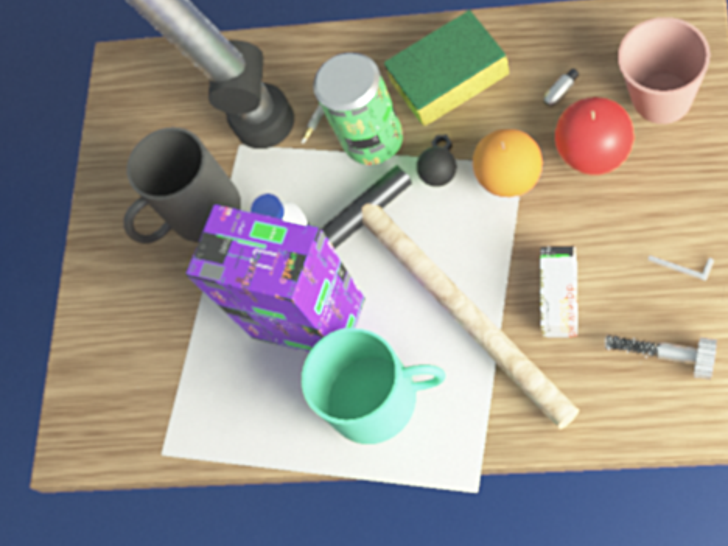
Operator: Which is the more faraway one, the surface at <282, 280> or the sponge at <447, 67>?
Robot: the sponge at <447, 67>
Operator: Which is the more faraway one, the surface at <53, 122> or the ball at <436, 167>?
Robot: the surface at <53, 122>
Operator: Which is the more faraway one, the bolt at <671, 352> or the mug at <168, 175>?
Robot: the mug
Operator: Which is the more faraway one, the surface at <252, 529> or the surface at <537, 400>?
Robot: the surface at <252, 529>
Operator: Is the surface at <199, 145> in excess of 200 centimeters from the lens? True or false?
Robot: false
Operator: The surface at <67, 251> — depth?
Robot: ~119.9 centimeters
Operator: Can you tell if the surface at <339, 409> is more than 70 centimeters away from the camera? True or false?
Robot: true
